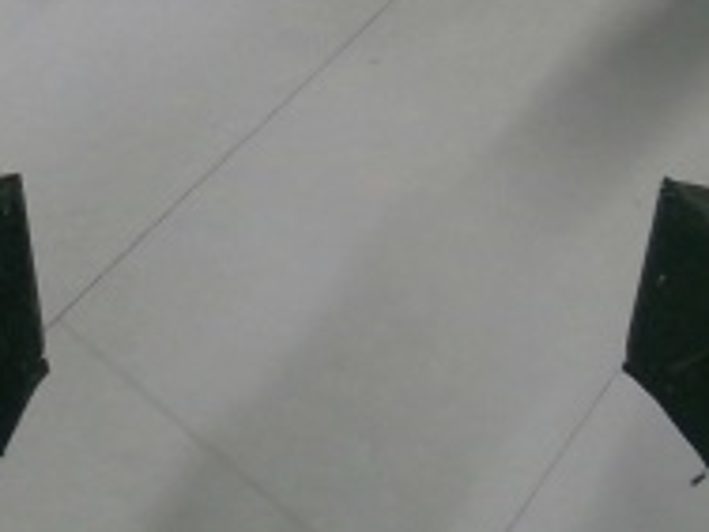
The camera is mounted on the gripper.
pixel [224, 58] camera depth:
0.20 m
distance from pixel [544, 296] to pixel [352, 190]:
0.05 m
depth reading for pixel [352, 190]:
0.18 m
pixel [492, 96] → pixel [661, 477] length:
0.09 m
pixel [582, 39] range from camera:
0.20 m
